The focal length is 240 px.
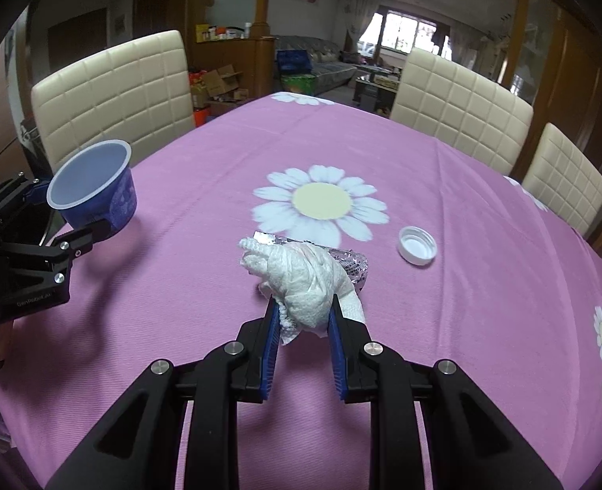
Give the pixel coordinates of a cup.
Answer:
[92,181]

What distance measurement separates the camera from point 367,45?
3992 mm

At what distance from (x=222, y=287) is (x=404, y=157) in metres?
0.33

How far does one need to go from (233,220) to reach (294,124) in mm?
243

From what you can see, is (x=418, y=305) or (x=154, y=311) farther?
(x=418, y=305)

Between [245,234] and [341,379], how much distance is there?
0.16 m

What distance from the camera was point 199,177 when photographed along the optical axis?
0.26 meters

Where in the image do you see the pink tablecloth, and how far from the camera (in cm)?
(186,288), 17.0 cm

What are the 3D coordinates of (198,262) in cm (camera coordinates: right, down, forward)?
(-8.4, 1.4, 18.6)

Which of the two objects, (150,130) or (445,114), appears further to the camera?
(445,114)

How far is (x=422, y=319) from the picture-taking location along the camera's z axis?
0.17m

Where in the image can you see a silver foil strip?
[350, 264]

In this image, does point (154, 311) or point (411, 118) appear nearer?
point (154, 311)

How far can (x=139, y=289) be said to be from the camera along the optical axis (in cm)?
16.3

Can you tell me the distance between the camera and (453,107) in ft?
1.59

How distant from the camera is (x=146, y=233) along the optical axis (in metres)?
0.20

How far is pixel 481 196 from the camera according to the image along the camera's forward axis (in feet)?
1.01

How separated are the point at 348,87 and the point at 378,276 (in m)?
4.27

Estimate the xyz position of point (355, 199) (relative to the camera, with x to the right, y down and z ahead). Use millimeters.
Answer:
(58, -49, 256)

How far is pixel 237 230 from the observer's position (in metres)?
0.21

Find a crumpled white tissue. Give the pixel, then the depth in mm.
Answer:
(301, 272), 104 mm

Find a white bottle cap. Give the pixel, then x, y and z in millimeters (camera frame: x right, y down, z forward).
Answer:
(417, 245), at (111, 0, 214)
